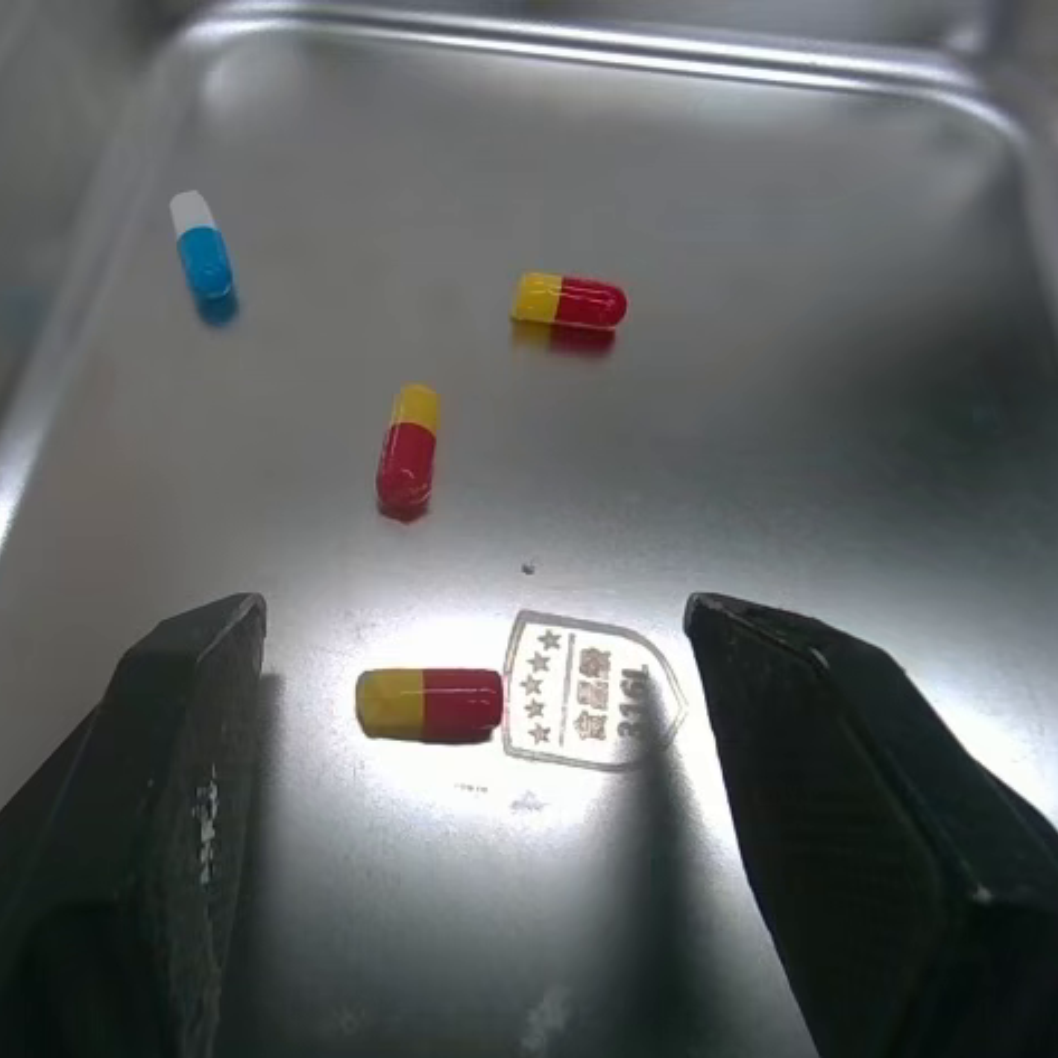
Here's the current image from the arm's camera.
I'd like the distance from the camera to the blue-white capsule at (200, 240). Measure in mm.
139 millimeters.

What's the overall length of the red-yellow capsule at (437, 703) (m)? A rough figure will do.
0.02 meters.

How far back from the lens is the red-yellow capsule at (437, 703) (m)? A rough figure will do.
0.11 meters.

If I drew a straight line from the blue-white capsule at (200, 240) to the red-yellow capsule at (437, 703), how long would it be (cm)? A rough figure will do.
8 centimeters.

